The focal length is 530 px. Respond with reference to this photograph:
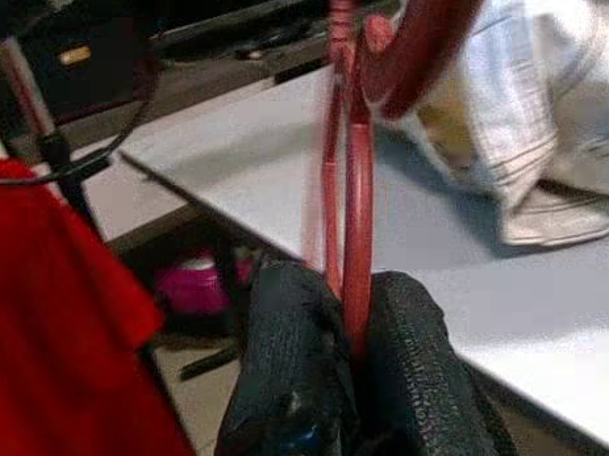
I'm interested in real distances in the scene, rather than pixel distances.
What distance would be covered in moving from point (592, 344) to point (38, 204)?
1.377 ft

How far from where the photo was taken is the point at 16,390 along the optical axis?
1.508ft

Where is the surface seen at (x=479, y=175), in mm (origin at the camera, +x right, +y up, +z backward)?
(114, 34, -353)

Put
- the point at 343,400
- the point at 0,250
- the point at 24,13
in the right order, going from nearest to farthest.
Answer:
1. the point at 343,400
2. the point at 24,13
3. the point at 0,250

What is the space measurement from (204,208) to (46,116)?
168 mm

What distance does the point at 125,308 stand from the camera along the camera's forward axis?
0.497 meters

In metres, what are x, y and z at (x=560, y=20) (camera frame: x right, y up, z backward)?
(0.131, 0.106, -0.278)

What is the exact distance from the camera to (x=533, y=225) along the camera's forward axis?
0.322 metres

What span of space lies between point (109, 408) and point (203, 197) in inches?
9.80

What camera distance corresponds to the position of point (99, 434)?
534mm

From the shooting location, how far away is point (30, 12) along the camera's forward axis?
0.270 m

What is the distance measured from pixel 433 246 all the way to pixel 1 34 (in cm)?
26.9

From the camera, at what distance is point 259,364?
0.216 ft

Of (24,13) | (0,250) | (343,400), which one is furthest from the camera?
(0,250)

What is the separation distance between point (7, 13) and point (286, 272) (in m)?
0.253

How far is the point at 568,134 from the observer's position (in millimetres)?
308

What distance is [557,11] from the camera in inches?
10.97

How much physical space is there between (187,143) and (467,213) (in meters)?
0.314

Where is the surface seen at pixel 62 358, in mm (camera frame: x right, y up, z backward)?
(-222, -120, -483)

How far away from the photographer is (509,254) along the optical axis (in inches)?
12.94

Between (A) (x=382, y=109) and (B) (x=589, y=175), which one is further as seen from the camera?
(B) (x=589, y=175)

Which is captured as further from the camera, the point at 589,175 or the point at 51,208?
the point at 51,208

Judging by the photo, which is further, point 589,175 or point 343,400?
point 589,175
